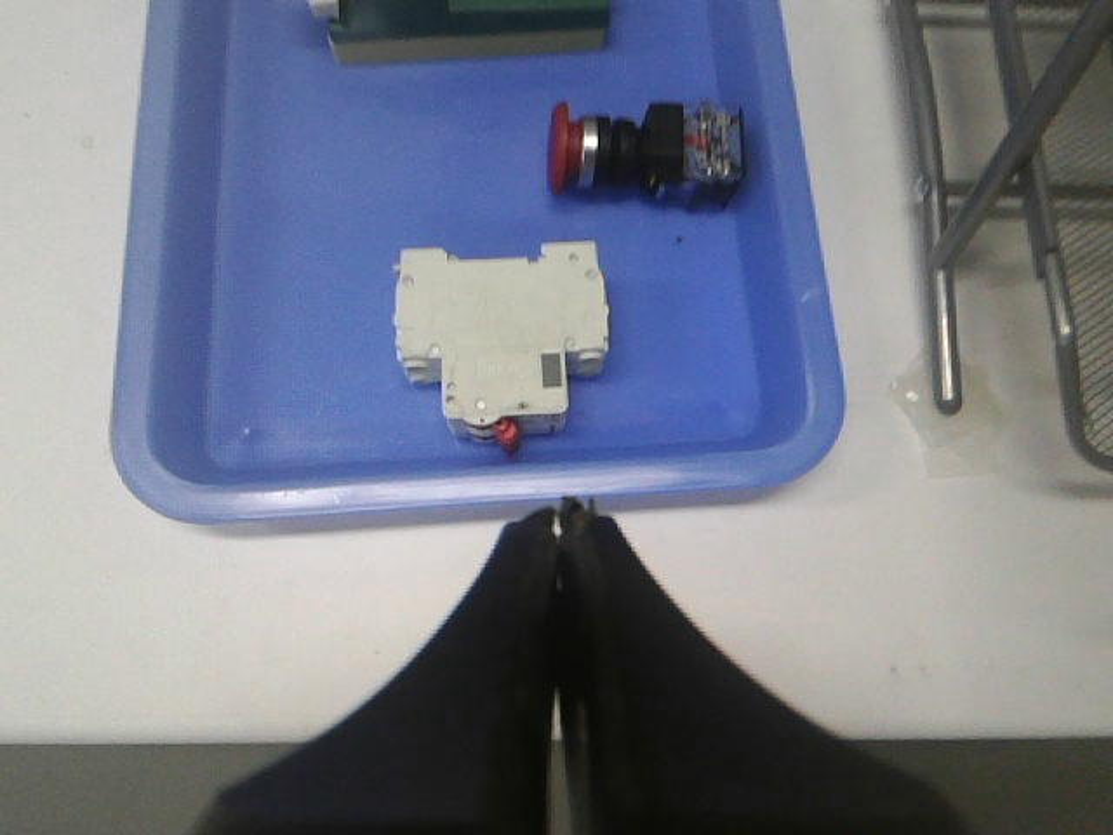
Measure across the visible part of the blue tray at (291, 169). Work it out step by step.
Physical size ≈ 26.0 cm
Opposite edges: (127, 260), (819, 260)
Size in the image = 819 − 127 = 692 px
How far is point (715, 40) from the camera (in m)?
0.379
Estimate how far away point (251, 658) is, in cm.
31.0
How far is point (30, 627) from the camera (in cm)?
31.2
